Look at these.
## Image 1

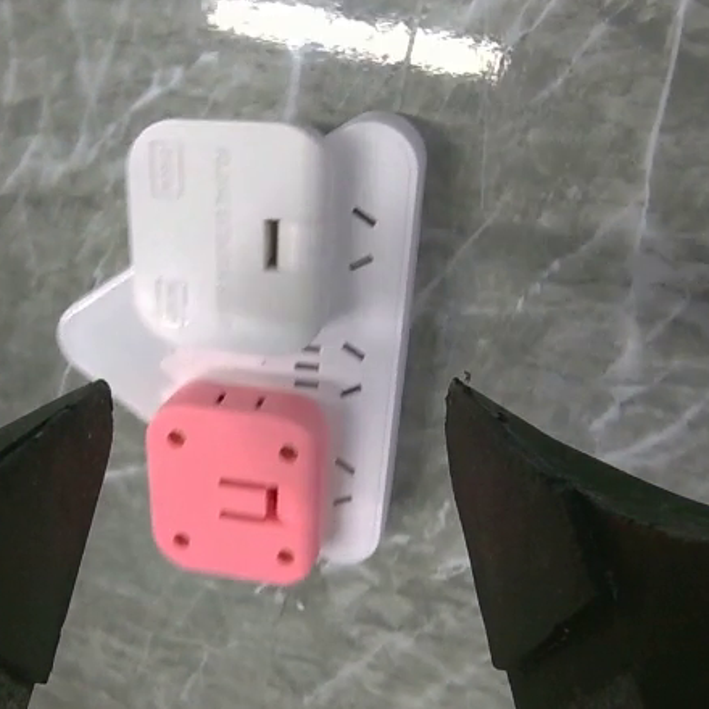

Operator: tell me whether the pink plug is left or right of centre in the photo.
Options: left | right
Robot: left
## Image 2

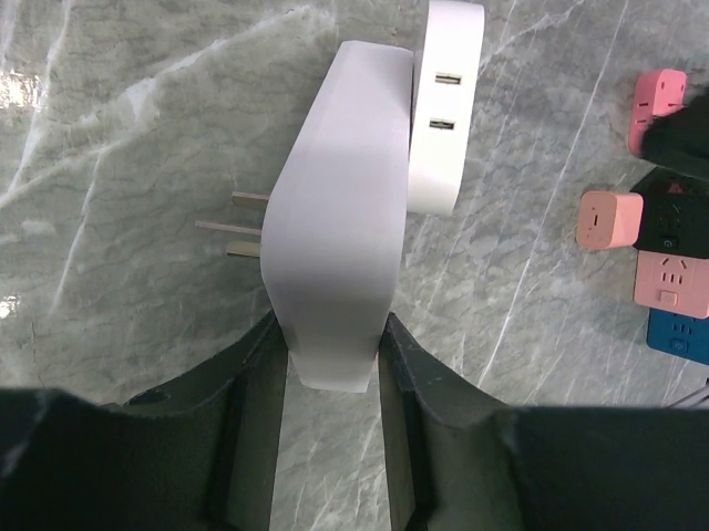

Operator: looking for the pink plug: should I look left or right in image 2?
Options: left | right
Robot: right
